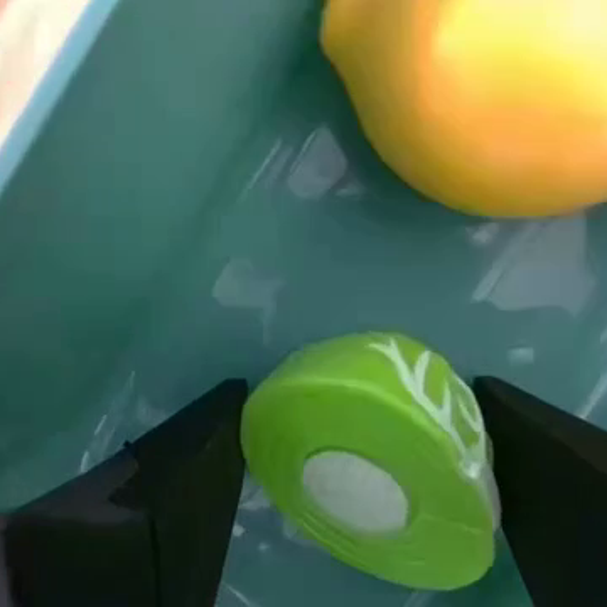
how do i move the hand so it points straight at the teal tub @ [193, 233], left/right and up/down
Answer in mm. 33mm to the left / 32mm up.
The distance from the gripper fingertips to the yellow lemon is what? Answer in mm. 58mm.
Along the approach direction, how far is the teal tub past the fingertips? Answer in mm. 8mm.
